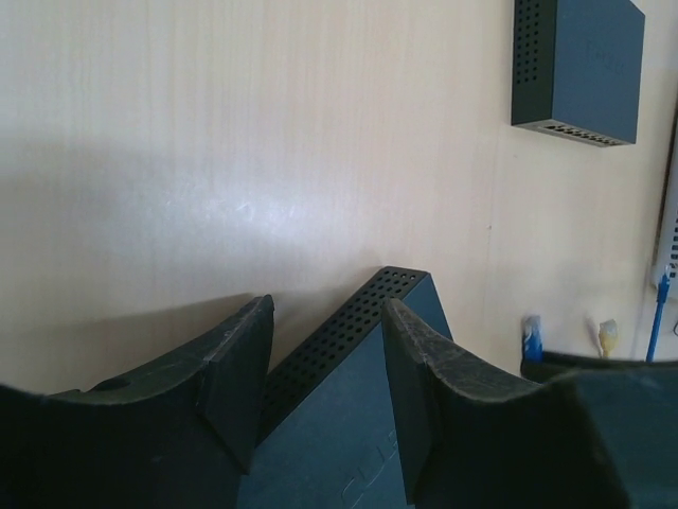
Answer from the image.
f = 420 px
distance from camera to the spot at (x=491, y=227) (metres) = 0.245
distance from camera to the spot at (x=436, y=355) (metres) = 0.090
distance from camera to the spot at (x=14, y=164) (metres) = 0.101
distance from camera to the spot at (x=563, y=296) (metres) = 0.322
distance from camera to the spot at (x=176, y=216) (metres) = 0.128
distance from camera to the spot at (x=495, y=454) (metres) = 0.050
